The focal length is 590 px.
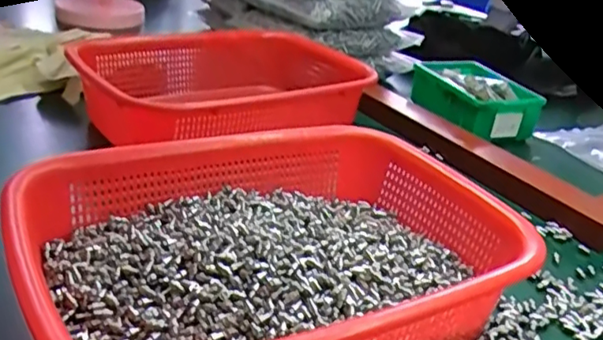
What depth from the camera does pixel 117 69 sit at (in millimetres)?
662

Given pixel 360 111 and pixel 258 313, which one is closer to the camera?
pixel 258 313

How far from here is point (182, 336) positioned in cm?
30.1

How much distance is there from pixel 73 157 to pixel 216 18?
672 millimetres

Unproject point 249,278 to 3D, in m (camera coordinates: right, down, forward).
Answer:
(-0.030, 0.061, 0.335)

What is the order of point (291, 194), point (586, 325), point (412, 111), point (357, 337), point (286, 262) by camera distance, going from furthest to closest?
point (412, 111) > point (291, 194) > point (586, 325) > point (286, 262) > point (357, 337)

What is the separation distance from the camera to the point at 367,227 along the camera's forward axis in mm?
437

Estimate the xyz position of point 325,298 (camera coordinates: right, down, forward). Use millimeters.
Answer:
(14, 73, 339)

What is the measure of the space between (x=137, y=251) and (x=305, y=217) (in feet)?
0.397

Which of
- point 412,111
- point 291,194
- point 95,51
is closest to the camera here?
point 291,194

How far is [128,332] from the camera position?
30.0 cm

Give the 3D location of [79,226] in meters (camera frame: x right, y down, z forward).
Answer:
(-0.144, 0.036, 0.384)

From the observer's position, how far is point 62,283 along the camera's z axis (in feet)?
1.069

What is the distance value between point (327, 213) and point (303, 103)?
0.174m

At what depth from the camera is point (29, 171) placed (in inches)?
14.00

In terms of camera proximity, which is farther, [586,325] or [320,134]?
[320,134]

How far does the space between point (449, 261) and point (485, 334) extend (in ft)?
0.177

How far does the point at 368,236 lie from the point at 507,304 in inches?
4.14

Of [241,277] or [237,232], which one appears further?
[237,232]

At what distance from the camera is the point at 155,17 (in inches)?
56.95

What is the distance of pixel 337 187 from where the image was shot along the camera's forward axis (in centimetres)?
48.9

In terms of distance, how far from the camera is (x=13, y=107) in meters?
0.629

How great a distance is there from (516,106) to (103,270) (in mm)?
508
